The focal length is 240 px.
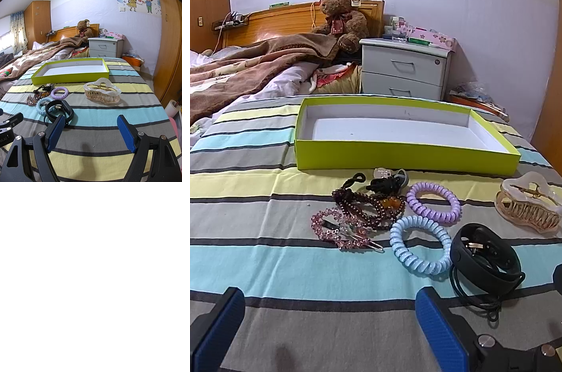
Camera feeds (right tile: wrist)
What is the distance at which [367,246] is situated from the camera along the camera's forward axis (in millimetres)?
180

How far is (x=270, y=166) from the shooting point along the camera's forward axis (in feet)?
0.82

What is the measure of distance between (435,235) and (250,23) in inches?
85.64

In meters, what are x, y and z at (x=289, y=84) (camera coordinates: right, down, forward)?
(-0.268, -0.345, 0.722)

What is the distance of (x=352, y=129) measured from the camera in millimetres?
331

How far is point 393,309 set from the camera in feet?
0.46

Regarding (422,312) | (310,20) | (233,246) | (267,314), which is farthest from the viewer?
(310,20)

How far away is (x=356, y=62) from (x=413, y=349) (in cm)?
126.3

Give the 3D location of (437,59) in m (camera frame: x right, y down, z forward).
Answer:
(0.290, -0.561, 0.953)

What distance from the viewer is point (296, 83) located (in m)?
0.79

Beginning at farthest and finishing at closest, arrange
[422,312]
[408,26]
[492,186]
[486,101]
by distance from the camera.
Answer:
[486,101]
[408,26]
[492,186]
[422,312]

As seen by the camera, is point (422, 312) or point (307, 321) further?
point (307, 321)

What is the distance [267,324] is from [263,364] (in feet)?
0.09

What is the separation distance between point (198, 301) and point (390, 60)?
44.87 inches

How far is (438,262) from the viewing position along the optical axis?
0.17 metres

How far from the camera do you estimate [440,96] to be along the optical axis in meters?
1.06

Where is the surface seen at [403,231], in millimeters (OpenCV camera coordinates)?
(22, 36, 194)

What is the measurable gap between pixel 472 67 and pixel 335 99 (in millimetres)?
1294

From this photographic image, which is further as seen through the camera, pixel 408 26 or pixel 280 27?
pixel 280 27

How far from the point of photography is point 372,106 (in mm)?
366

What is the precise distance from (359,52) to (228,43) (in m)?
1.44

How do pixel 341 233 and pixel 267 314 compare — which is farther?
pixel 341 233

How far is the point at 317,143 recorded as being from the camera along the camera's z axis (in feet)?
0.75
